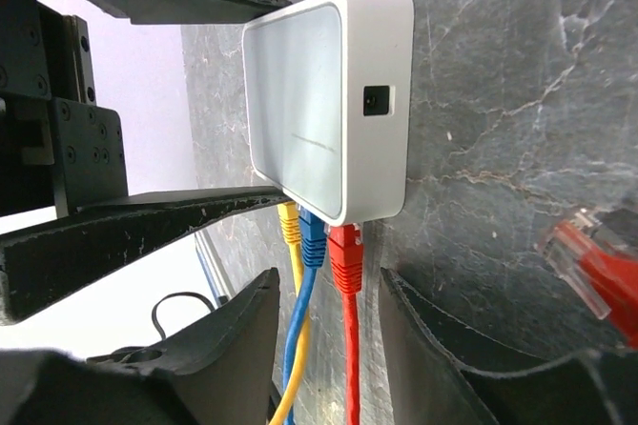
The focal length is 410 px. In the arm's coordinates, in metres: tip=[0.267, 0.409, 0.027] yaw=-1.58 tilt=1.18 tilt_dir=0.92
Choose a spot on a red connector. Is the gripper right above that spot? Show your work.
Red connector: pixel (344, 235)
Going straight down, the gripper lands at: (348, 273)
Gap right in the picture ≈ 0.001 m
Gap up in the picture ≈ 0.015 m
Picture right, in the arm's axes = (cos(yaw), sin(yaw)) = (cos(-1.58), sin(-1.58)) = (-0.009, -1.000)
Picture up, in the arm's axes = (-sin(yaw), cos(yaw)) = (1.000, -0.009)
Move = gap right × picture right + gap up × picture up = 0.001 × (-0.009, -1.000) + 0.015 × (1.000, -0.009) = (0.015, -0.001) m
Goal = tip + move = (0.267, 0.409) + (0.015, -0.001) = (0.282, 0.408) m
Distance to move = √(0.015² + (-0.001)²) = 0.015 m
Lined up (within 0.02 m)? 0.015 < 0.02, so yes
